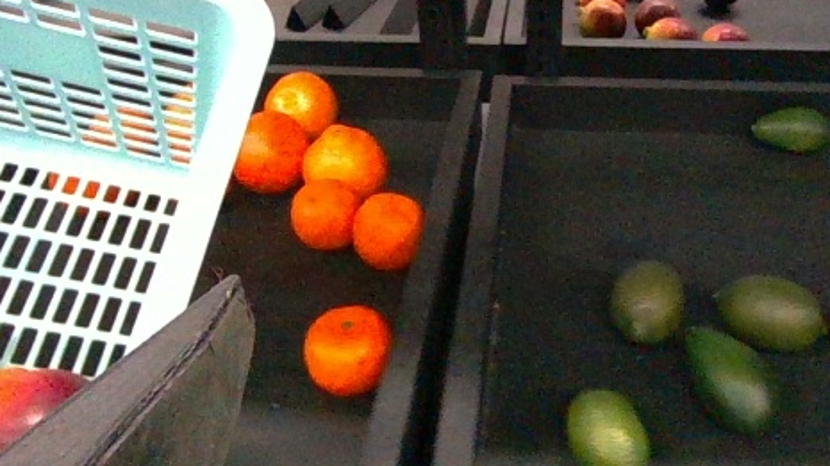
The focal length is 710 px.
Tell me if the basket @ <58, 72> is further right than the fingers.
No.
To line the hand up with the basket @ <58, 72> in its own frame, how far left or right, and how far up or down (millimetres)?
Left by 255 millimetres and down by 110 millimetres.
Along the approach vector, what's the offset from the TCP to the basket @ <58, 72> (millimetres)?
309 millimetres.
